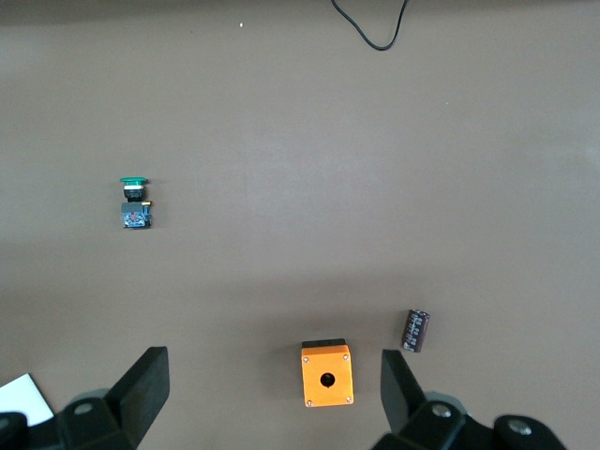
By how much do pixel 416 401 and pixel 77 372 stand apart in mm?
664

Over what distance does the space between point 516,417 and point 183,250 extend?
55.2 cm

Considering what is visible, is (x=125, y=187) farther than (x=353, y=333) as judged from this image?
No

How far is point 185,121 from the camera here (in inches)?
22.92

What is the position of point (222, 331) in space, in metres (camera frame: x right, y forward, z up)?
(-0.131, 0.595, -0.173)

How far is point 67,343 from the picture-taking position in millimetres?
597

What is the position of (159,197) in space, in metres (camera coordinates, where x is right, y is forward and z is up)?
(-0.231, 0.587, 0.047)

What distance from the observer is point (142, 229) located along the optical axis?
0.588 metres

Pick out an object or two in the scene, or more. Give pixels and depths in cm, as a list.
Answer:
- orange box (327, 376): 54.3 cm

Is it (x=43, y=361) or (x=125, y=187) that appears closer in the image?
(x=125, y=187)

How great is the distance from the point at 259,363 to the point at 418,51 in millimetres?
568

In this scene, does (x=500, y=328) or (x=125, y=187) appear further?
(x=500, y=328)

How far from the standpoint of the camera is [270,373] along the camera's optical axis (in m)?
0.598

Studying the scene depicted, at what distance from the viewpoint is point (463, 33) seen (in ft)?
1.887

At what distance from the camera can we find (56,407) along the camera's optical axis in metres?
0.601

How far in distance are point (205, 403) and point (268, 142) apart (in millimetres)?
444

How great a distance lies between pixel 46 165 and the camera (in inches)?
23.06

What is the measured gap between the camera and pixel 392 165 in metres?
0.584
